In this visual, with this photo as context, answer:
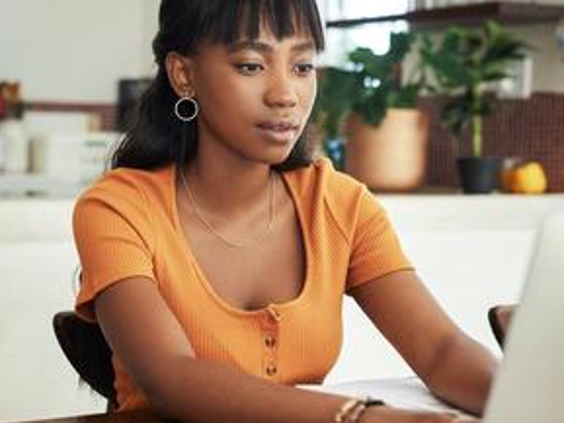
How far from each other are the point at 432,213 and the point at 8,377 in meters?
1.32

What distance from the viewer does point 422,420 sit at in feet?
3.79

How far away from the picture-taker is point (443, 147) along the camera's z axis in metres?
4.46

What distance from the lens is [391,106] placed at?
3993 millimetres

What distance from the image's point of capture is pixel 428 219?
3646mm

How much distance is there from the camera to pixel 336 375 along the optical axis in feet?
11.1

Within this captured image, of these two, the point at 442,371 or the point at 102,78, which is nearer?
the point at 442,371

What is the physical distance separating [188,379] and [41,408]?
1721mm

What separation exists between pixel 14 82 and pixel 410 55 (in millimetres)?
2284

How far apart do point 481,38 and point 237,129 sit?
2.43m

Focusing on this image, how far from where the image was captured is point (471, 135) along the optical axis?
436 cm

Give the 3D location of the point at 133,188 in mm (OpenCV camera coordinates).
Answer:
(-192, -30, 1658)

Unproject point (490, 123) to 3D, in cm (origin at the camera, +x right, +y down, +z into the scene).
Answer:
(68, -29, 428)

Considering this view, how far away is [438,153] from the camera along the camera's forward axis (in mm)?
4486

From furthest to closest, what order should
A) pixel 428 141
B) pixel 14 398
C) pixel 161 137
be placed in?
pixel 428 141
pixel 14 398
pixel 161 137

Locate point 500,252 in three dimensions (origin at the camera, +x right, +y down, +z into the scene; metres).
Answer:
(0.62, 0.12, 3.77)

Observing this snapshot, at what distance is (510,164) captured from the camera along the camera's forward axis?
4.02 m

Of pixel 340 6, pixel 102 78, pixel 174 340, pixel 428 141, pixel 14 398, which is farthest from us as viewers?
pixel 102 78

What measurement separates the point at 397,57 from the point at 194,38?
235 centimetres

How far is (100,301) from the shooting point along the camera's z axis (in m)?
1.55

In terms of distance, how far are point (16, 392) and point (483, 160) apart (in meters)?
1.64

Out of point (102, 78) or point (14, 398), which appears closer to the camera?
point (14, 398)

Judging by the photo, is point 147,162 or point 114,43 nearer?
point 147,162
